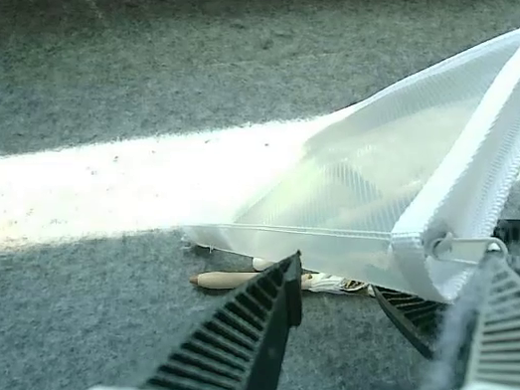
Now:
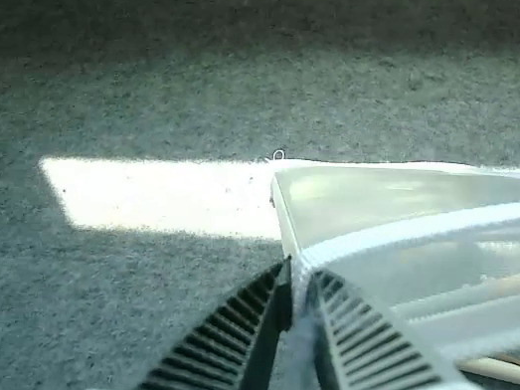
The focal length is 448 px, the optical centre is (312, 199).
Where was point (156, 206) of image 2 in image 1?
[20, 201]
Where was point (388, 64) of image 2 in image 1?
[238, 26]
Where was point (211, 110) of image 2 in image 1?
[62, 94]
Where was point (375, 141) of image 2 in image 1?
[234, 103]
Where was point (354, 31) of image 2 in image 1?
out of view
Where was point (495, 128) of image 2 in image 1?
[343, 77]
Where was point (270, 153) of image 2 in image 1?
[132, 129]
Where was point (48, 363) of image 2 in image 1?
out of view
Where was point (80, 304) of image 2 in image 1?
out of view
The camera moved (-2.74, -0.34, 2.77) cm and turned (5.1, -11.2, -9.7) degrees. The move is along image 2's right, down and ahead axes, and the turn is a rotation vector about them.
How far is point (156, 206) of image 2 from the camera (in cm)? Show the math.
Same point in image 1: (20, 201)
Lens distortion: small
With the camera's turn undone = (20, 201) rotated by (-5.1, 11.2, 9.7) degrees = (132, 201)
Shift in x = 132 - 156 = -24 px
Pixels from centre = 132 - 312 = -180 px
Depth = (focal length · move right - pixels from centre · move ahead) / shift = (448 · (-2.74) - (-180) · 2.77) / (-24) = (-1227.52 - (-498.6)) / (-24) = -728.92 / (-24) = 30.4 cm
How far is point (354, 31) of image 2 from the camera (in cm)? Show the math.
Same point in image 1: out of view, so can't triangulate
Depth by eye ≈ 41.3 cm
